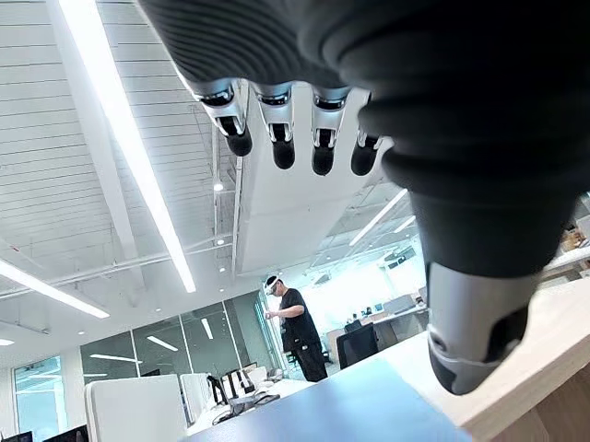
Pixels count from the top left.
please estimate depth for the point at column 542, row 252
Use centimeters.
About 5.5 cm.
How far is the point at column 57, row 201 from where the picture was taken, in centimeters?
It's 244.1 cm away.
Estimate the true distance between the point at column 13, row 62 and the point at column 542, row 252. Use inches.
About 91.1 in.
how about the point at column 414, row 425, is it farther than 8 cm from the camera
Yes.
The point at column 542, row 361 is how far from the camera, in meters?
About 0.220 m from the camera.
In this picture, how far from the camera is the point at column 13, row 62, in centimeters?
About 148.7 cm.
